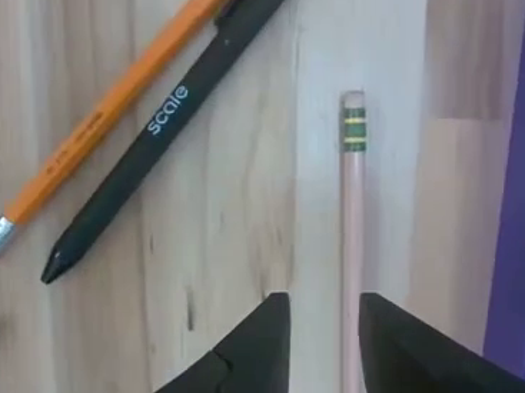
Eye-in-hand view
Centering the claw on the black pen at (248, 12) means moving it 2.1 cm to the left and 6.9 cm up.
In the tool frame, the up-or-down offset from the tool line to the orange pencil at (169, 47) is 5.8 cm up.
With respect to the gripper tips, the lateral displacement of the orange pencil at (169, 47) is 4.6 cm to the left.
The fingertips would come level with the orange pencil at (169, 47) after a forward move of 6.4 cm.
